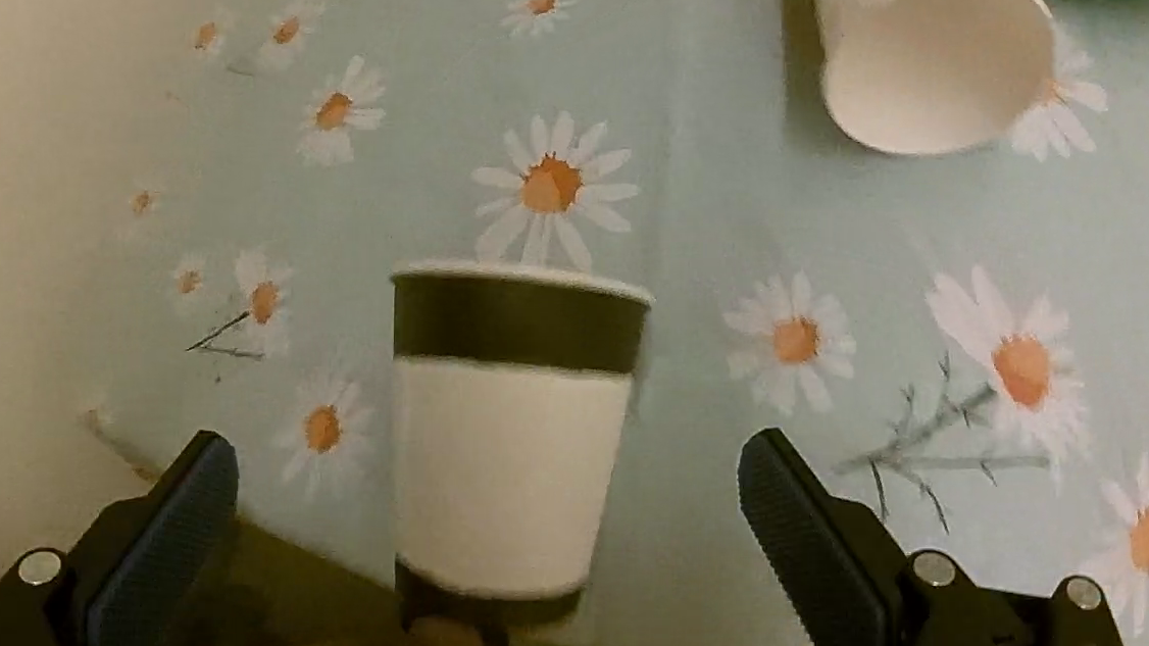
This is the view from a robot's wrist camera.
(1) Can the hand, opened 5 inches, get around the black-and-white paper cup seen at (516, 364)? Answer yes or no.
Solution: yes
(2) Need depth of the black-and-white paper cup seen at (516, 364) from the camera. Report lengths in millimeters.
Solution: Somewhere near 142 millimeters.
